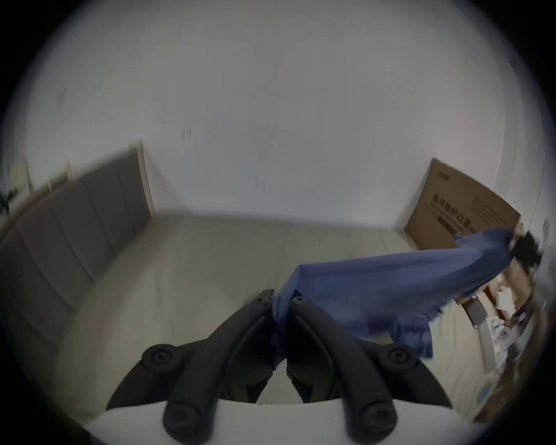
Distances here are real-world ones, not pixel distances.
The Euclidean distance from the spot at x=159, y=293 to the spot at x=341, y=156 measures 0.832 meters.
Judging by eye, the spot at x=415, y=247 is 0.709 meters from the camera.
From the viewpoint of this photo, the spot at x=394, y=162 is 0.630 meters away.
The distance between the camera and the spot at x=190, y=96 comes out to 0.467 meters.
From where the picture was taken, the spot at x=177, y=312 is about 0.348 meters away.
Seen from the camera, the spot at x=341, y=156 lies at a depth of 0.626 meters.
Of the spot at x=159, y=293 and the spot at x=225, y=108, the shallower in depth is the spot at x=159, y=293.
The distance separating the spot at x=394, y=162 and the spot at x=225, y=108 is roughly 0.786 meters.
